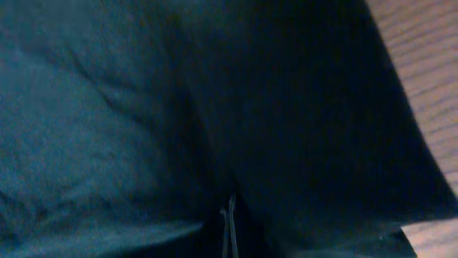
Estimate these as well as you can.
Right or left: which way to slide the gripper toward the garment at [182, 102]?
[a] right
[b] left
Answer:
b
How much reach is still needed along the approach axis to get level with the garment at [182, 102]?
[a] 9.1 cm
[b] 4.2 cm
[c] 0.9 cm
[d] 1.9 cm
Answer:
d
